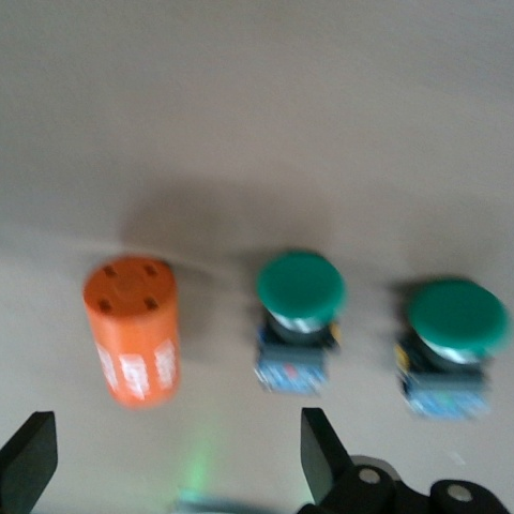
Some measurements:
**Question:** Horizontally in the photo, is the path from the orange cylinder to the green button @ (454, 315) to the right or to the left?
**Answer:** right

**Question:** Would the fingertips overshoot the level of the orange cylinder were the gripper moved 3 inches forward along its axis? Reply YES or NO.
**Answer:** YES

